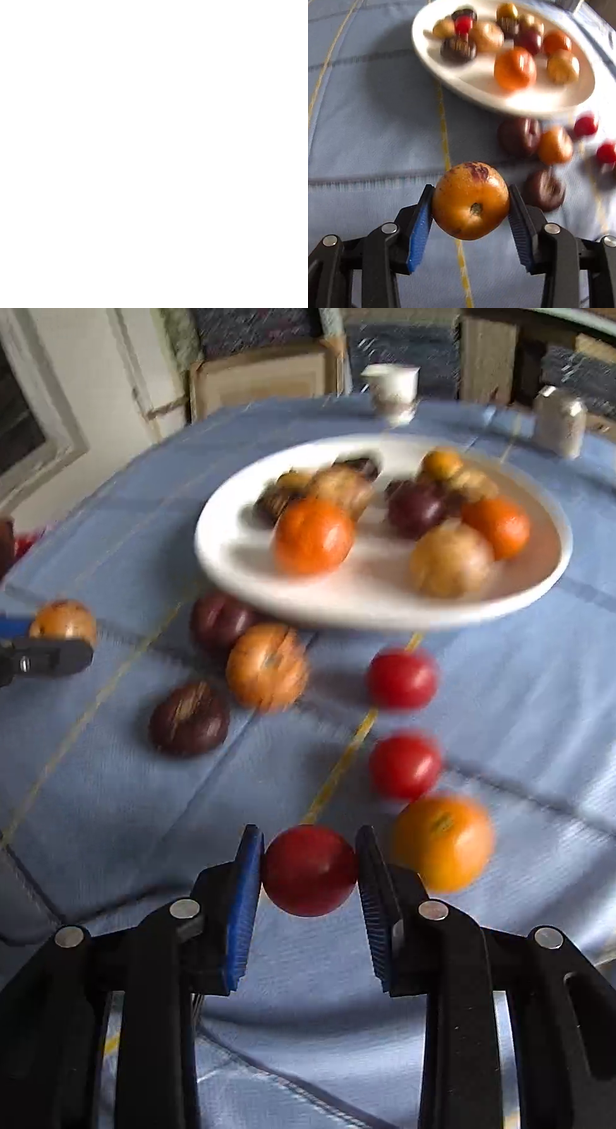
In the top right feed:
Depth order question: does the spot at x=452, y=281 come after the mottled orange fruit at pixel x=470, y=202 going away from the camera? Yes
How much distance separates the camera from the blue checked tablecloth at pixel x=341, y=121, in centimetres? 18.8 centimetres
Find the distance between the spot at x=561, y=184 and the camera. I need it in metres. 0.170 metres
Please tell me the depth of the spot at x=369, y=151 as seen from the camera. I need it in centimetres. 18.0 centimetres
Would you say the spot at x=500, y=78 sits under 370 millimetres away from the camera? Yes
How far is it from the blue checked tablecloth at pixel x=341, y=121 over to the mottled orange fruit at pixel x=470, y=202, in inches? 6.7 inches
